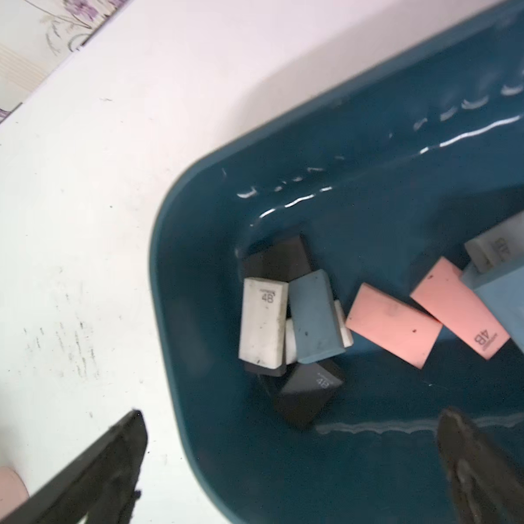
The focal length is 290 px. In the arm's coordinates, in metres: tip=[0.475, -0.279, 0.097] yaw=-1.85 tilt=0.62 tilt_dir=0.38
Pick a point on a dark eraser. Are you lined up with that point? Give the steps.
Dark eraser: pixel (282, 263)
Going straight down, the gripper lands at: (352, 350)
Offset right in the image ≈ -0.040 m
Offset up in the image ≈ 0.049 m
Image right, in the arm's axes = (cos(yaw), sin(yaw)) = (cos(-1.85), sin(-1.85)) = (-0.276, -0.961)
Image up, in the arm's axes = (-sin(yaw), cos(yaw)) = (0.961, -0.276)
Move = offset right × image right + offset up × image up = -0.040 × (-0.276, -0.961) + 0.049 × (0.961, -0.276) = (0.058, 0.025) m
New position = tip + move = (0.475, -0.279) + (0.058, 0.025) = (0.533, -0.254) m
Length of the move = √(0.058² + 0.025²) = 0.063 m
Lined up (within 0.02 m)? 0.063 ≥ 0.02, so no
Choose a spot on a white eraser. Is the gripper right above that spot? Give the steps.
White eraser: pixel (264, 293)
Going straight down, the gripper lands at: (352, 350)
Offset right in the image ≈ -0.043 m
Offset up in the image ≈ 0.033 m
Image right, in the arm's axes = (cos(yaw), sin(yaw)) = (cos(-1.85), sin(-1.85)) = (-0.276, -0.961)
Image up, in the arm's axes = (-sin(yaw), cos(yaw)) = (0.961, -0.276)
Move = offset right × image right + offset up × image up = -0.043 × (-0.276, -0.961) + 0.033 × (0.961, -0.276) = (0.044, 0.032) m
New position = tip + move = (0.475, -0.279) + (0.044, 0.032) = (0.519, -0.247) m
Length of the move = √(0.044² + 0.032²) = 0.054 m
Lined up (within 0.02 m)? 0.054 ≥ 0.02, so no
